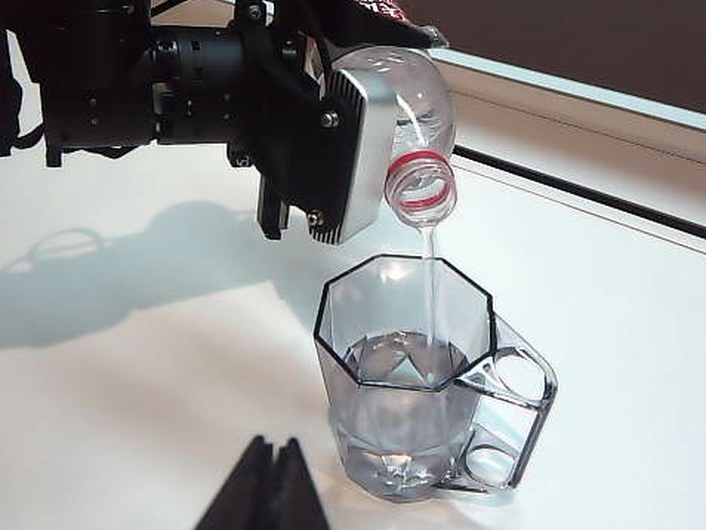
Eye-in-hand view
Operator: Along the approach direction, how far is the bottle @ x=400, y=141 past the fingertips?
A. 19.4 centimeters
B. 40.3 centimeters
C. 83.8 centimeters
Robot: A.
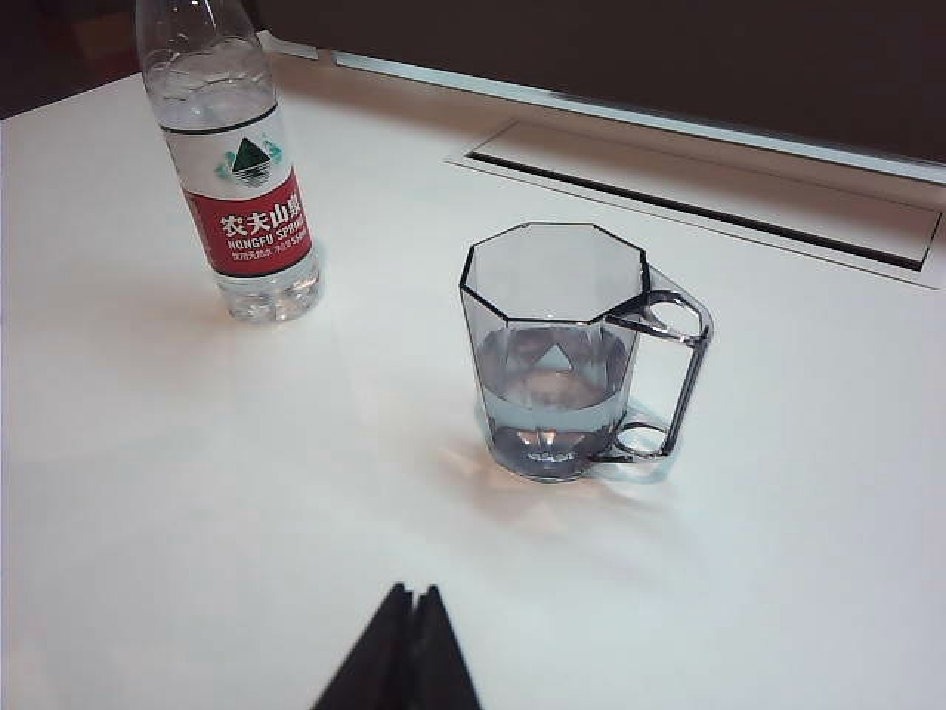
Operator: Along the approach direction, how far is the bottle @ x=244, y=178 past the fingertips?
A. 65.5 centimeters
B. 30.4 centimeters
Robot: B.
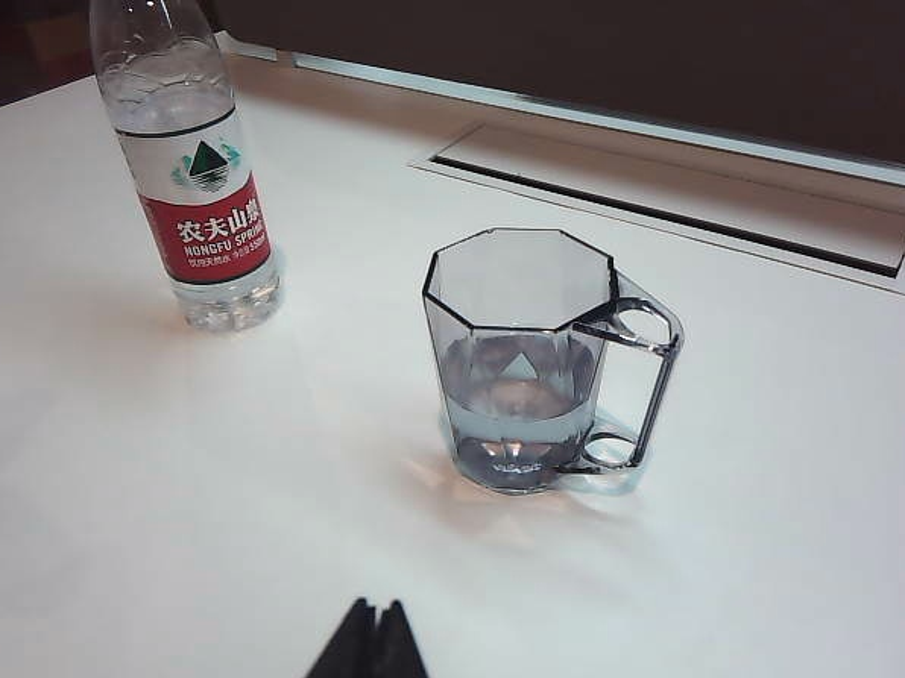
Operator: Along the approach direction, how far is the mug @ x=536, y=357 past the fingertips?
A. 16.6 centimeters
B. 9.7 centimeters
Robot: A.
